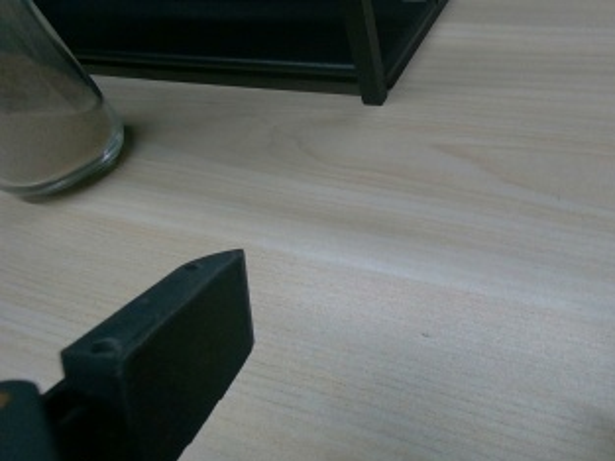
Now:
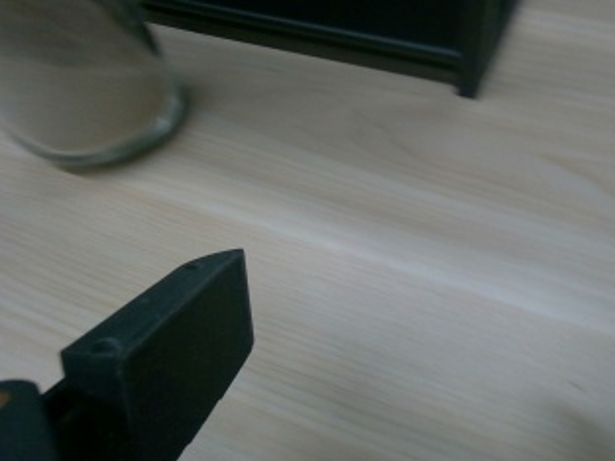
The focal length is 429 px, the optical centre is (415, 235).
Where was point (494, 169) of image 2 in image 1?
[388, 161]
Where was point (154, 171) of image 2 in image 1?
[99, 195]
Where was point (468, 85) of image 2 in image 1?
[372, 94]
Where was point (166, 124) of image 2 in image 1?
[110, 155]
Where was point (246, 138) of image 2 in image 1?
[179, 160]
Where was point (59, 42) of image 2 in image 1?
[4, 93]
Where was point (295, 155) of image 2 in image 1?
[218, 169]
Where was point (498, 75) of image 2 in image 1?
[404, 83]
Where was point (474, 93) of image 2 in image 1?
[383, 100]
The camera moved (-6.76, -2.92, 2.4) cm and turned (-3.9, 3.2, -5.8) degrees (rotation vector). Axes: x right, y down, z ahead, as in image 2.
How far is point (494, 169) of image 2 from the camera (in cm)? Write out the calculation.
Same point in image 1: (388, 161)
Lens distortion: small
Without the rotation = (388, 161) rotated by (3.9, -3.2, 5.8) degrees = (373, 127)
Disparity in x = 373 - 494 = -121 px
Pixels from centre = 373 - 415 = -42 px
Depth = (focal length * move right - pixels from centre * move ahead) / disparity = (429 * (-6.76) - (-42) * 2.4) / (-121) = (-2900.04 - (-100.8)) / (-121) = -2799.24 / (-121) = 23.1 cm
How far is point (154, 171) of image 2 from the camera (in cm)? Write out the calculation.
Same point in image 1: (99, 195)
Lens distortion: small
Without the rotation = (99, 195) rotated by (3.9, -3.2, 5.8) degrees = (64, 128)
Disparity in x = 64 - 154 = -90 px
Pixels from centre = 64 - 415 = -351 px
Depth = (focal length * move right - pixels from centre * move ahead) / disparity = (429 * (-6.76) - (-351) * 2.4) / (-90) = (-2900.04 - (-842.4)) / (-90) = -2057.64 / (-90) = 22.9 cm
